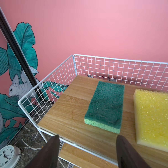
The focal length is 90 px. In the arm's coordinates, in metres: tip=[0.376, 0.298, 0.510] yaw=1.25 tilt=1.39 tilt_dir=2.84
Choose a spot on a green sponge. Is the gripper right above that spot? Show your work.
Green sponge: pixel (106, 105)
Where the gripper would land: (92, 167)
Error right in the picture ~ 0.035 m
Error up in the picture ~ 0.089 m
Picture right, in the arm's axes = (cos(yaw), sin(yaw)) = (cos(1.25), sin(1.25)) = (0.315, 0.949)
Picture up, in the arm's axes = (-sin(yaw), cos(yaw)) = (-0.949, 0.315)
Move = error right * picture right + error up * picture up = 0.035 * (0.315, 0.949) + 0.089 * (-0.949, 0.315) = (-0.073, 0.061) m
New position = tip + move = (0.376, 0.298) + (-0.073, 0.061) = (0.303, 0.359) m
Length of the move = sqrt((-0.073)**2 + 0.061**2) = 0.095 m
Lined up (within 0.02 m)? 0.095 >= 0.02, so no
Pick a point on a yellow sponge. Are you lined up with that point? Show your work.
Yellow sponge: pixel (157, 122)
Where the gripper would land: (92, 167)
Error right in the picture ~ 0.116 m
Error up in the picture ~ 0.051 m
Picture right, in the arm's axes = (cos(yaw), sin(yaw)) = (cos(1.25), sin(1.25)) = (0.315, 0.949)
Picture up, in the arm's axes = (-sin(yaw), cos(yaw)) = (-0.949, 0.315)
Move = error right * picture right + error up * picture up = 0.116 * (0.315, 0.949) + 0.051 * (-0.949, 0.315) = (-0.012, 0.126) m
New position = tip + move = (0.376, 0.298) + (-0.012, 0.126) = (0.364, 0.424) m
Length of the move = sqrt((-0.012)**2 + 0.126**2) = 0.127 m
Lined up (within 0.02 m)? 0.127 >= 0.02, so no
